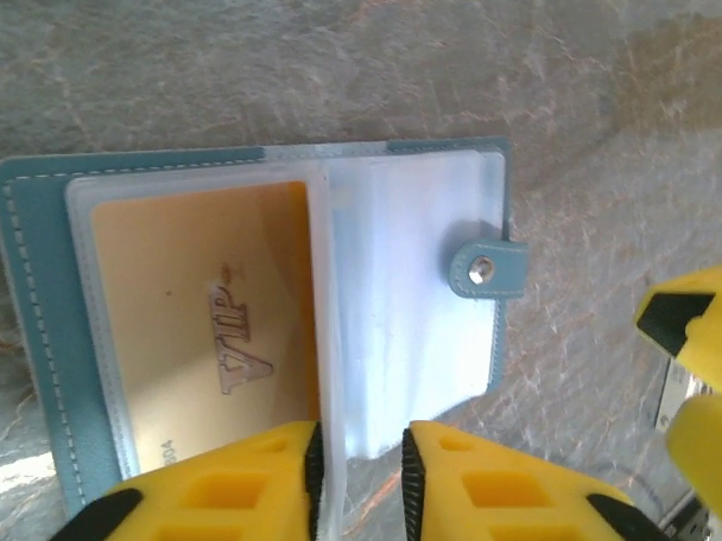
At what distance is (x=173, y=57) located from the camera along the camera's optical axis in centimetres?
10.6

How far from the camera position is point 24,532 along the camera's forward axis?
0.106 metres

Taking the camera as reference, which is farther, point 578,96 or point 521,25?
point 578,96

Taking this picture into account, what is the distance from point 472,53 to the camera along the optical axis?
0.536 feet

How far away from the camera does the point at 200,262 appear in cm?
10.9

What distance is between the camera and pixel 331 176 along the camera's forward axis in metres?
0.126

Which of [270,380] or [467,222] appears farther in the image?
[467,222]

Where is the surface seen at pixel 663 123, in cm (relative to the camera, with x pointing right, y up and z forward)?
(17.1, 8.3, 26.3)

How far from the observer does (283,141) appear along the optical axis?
12.7cm

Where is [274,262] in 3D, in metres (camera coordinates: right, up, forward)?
(-0.022, 0.002, 0.120)

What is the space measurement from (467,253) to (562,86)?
0.098 meters

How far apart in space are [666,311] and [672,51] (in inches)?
7.34

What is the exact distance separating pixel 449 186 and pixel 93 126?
0.336ft

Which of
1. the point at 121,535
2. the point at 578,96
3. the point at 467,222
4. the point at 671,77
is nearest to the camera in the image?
the point at 121,535

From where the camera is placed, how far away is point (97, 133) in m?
0.100

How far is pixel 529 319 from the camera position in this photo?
0.217 meters

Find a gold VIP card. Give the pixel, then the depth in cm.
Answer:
[196,328], 11.2 cm

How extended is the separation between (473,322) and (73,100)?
138 mm
